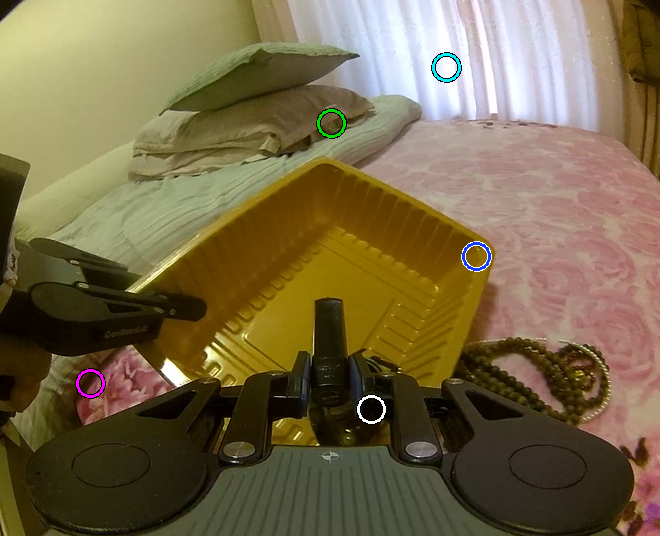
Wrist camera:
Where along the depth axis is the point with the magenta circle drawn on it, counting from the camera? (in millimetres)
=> 281 millimeters
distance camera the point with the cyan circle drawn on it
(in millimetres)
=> 1438 millimeters
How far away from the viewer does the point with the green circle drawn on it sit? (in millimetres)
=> 774 millimeters
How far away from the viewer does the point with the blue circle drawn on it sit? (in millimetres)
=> 272 millimeters
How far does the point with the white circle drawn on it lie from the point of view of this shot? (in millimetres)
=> 86 millimeters
